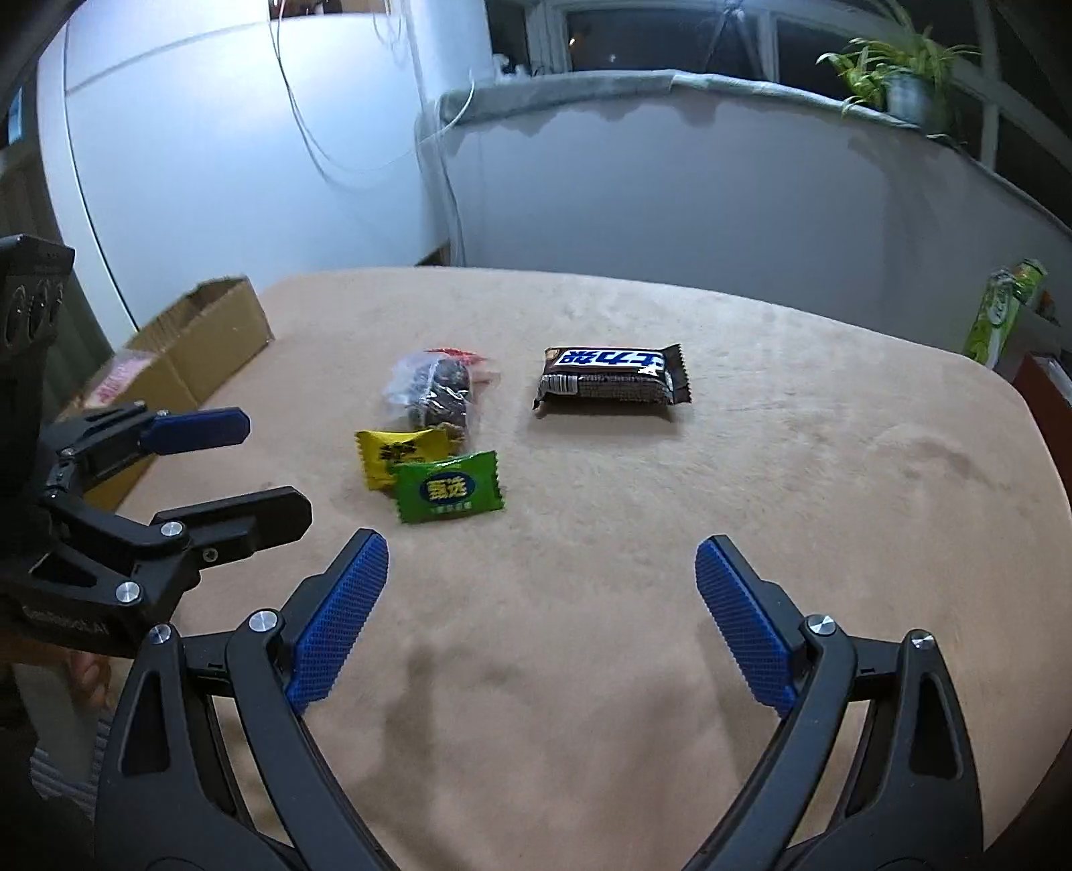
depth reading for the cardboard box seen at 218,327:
26cm.
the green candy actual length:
5cm.
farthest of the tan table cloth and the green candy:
The green candy.
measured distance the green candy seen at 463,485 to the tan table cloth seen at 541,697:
9cm.
